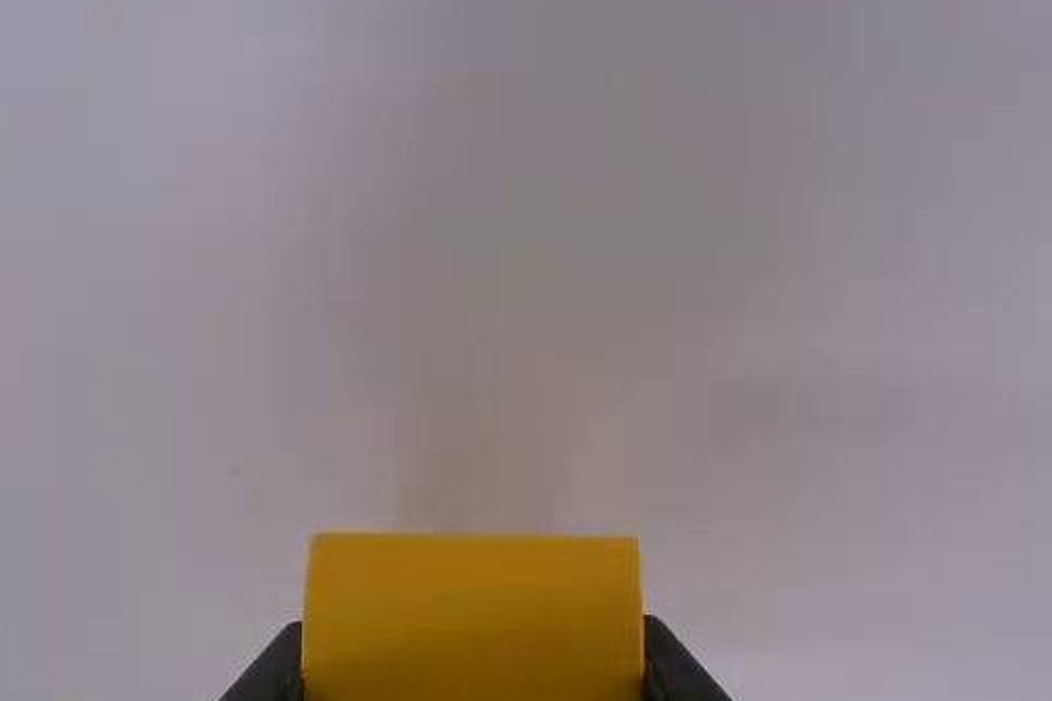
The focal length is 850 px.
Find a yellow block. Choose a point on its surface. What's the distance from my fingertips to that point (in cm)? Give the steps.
Where the fingertips would meet: pixel (476, 667), depth ≈ 9.5 cm
Yellow block: pixel (464, 661), depth ≈ 8.0 cm
Forward = object depth − fingertip depth = 8.0 − 9.5 = -1.5 cm
Right of the fingertips ≈ -0.1 cm
Down from the fingertips ≈ -0.6 cm
Total distance = √(forward² + right² + down²) = √((-1.5)² + (-0.1)² + (-0.6)²) = 1.6 cm
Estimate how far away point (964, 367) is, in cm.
12.9
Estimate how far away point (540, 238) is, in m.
0.12
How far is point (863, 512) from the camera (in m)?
0.14
